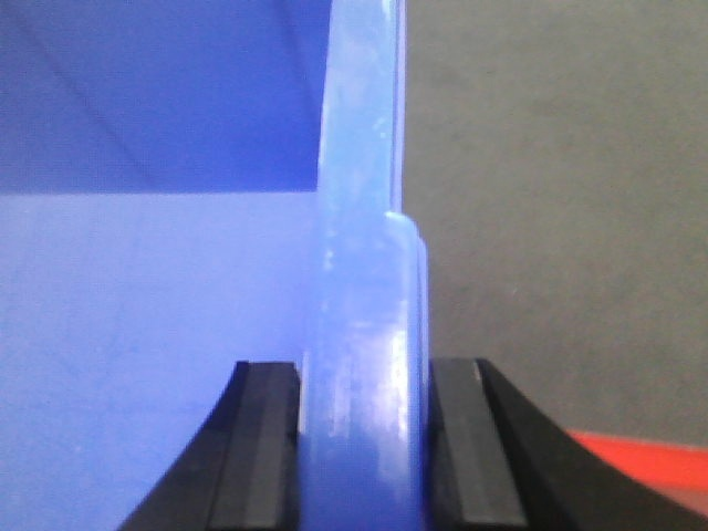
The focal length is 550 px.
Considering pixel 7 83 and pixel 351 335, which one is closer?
pixel 351 335

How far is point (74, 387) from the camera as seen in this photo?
11.07 inches

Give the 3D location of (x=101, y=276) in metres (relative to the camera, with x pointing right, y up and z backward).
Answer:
(-0.141, -0.017, -0.307)

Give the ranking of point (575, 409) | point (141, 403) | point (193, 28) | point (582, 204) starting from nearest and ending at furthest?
point (193, 28) → point (141, 403) → point (575, 409) → point (582, 204)

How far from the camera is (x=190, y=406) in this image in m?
0.27

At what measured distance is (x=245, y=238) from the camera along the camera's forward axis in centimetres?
31.2

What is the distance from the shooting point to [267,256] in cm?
30.7

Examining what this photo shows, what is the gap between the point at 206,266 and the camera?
0.992 feet

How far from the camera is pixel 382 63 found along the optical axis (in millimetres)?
128

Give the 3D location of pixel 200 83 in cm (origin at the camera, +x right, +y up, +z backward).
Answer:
(-6.9, 7.2, -24.7)

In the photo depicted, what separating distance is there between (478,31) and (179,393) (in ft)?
2.13

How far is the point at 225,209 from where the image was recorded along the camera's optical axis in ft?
1.06

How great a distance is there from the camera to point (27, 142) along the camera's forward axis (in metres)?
0.28

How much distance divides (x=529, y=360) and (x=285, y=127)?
0.974 ft

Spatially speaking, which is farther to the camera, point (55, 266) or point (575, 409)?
point (575, 409)

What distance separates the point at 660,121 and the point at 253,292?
21.31 inches

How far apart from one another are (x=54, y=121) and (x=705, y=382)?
0.48 meters

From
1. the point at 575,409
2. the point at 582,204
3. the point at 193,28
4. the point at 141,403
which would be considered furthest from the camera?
the point at 582,204

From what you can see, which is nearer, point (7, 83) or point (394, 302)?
point (394, 302)

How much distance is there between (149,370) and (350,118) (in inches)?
8.30

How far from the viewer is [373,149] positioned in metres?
0.12

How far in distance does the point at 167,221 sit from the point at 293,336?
4.15 inches

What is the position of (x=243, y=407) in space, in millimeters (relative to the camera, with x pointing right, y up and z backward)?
(-19, -29, -96)
